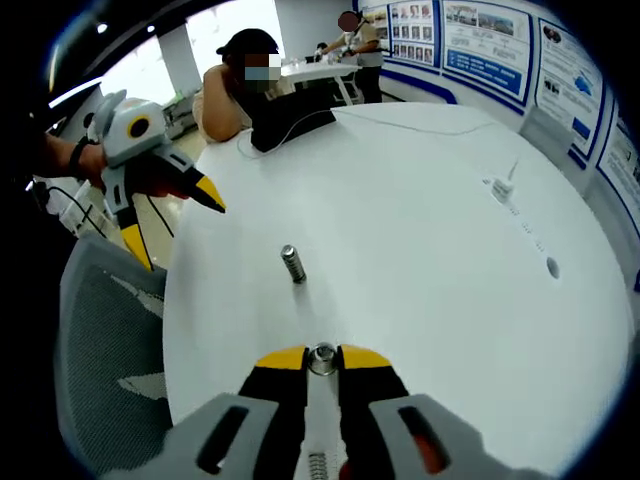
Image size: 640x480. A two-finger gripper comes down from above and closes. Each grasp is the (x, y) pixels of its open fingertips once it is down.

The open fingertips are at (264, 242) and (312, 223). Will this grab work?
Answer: No

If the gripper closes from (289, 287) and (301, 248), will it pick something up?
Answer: Yes

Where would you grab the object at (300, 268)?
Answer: [[282, 266], [308, 266]]

